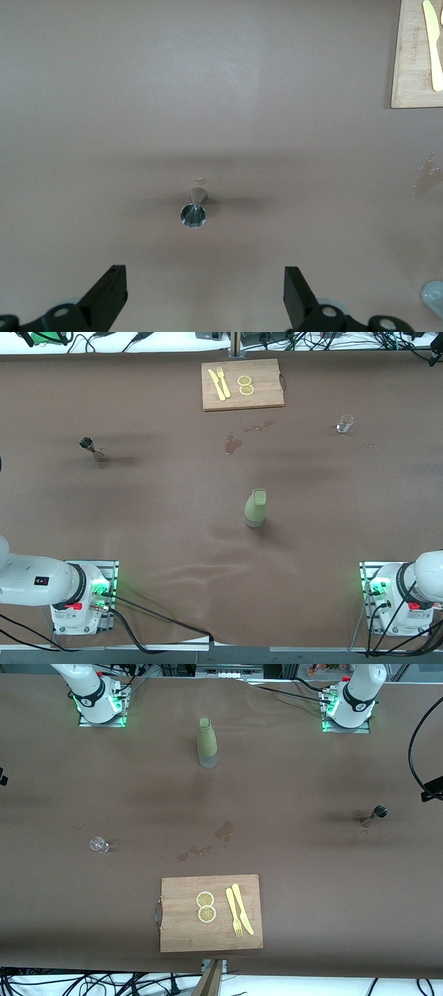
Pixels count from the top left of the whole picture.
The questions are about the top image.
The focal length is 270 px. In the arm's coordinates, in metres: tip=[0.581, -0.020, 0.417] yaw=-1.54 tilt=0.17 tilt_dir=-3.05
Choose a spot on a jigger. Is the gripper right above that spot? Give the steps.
Jigger: at (193, 211)
Going straight down, the gripper lands at: (216, 146)
Offset right in the image ≈ -0.044 m
Offset up in the image ≈ -0.103 m
Image right, in the arm's axes = (cos(yaw), sin(yaw)) = (cos(-1.54), sin(-1.54)) = (0.031, -1.000)
Image up, in the arm's axes = (-sin(yaw), cos(yaw)) = (1.000, 0.031)
Move = offset right × image right + offset up × image up = -0.044 × (0.031, -1.000) + (-0.103) × (1.000, 0.031) = (-0.104, 0.041) m
Target = tip + move = (0.581, -0.020) + (-0.104, 0.041) = (0.477, 0.021) m
Length of the move = √((-0.104)² + 0.041²) = 0.112 m
Lined up (within 0.02 m)? 0.112 ≥ 0.02, so no
